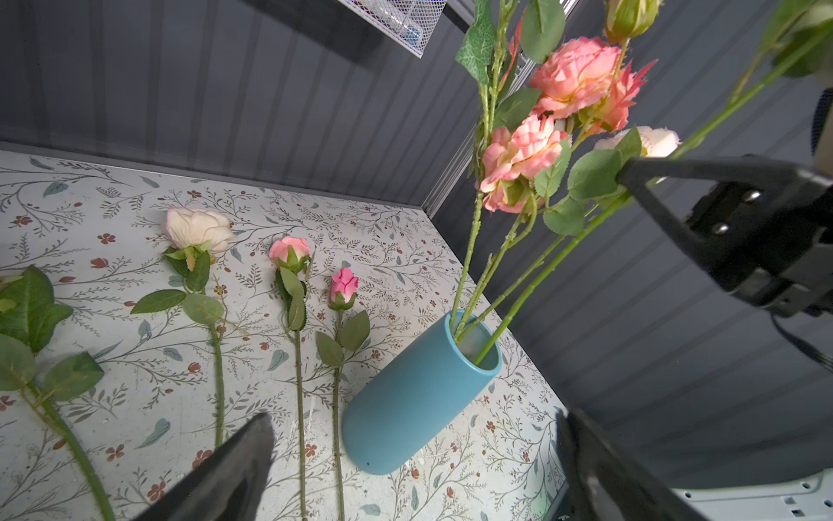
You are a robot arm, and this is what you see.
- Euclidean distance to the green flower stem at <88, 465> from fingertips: 0.334 m
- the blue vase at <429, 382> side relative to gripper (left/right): right
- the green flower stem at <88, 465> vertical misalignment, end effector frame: down by 0.166 m
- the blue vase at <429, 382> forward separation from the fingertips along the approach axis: 0.138 m
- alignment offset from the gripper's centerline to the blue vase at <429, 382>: right by 0.015 m, down by 0.133 m
